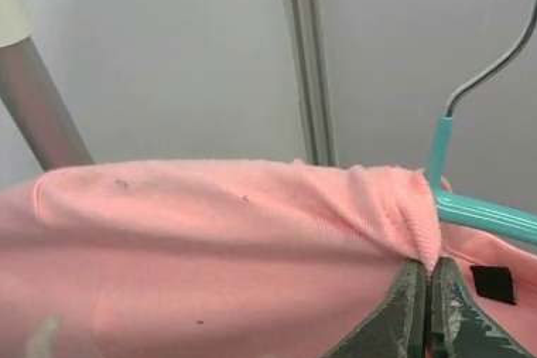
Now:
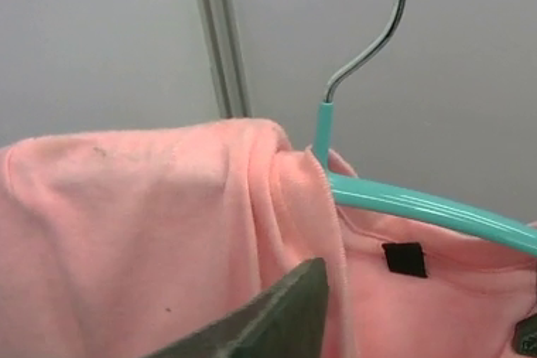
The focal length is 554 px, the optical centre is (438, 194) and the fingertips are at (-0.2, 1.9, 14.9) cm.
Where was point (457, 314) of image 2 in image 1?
out of view
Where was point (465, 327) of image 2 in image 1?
out of view
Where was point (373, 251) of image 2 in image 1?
[462, 272]
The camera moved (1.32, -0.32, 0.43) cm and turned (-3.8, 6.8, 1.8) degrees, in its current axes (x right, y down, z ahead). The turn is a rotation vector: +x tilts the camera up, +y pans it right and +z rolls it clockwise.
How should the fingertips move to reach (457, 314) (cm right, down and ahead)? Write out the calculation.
Same point in image 1: out of view, so can't triangulate
Depth by eye ~ 20.3 cm
Right of the camera = (x - centre x) * depth / focal length = (457 - 438) * 20.3 / 554 = 0.7 cm
Down from the camera = (y - centre y) * depth / focal length = (314 - 194) * 20.3 / 554 = 4.4 cm
Offset = (right, down, depth) - fingertips = (0.7, 4.4, 20.3) - (-0.2, 1.9, 14.9) = (0.9, 2.5, 5.4) cm
Between the fingers? no
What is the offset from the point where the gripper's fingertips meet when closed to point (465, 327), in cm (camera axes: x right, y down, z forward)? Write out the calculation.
Same point in image 1: out of view, so can't triangulate
Depth by eye ~ 20.4 cm
Right of the camera = (x - centre x) * depth / focal length = (465 - 438) * 20.4 / 554 = 1.0 cm
Down from the camera = (y - centre y) * depth / focal length = (327 - 194) * 20.4 / 554 = 4.9 cm
Offset = (right, down, depth) - fingertips = (1.0, 4.9, 20.4) - (-0.2, 1.9, 14.9) = (1.2, 3.0, 5.5) cm
Between the fingers? no
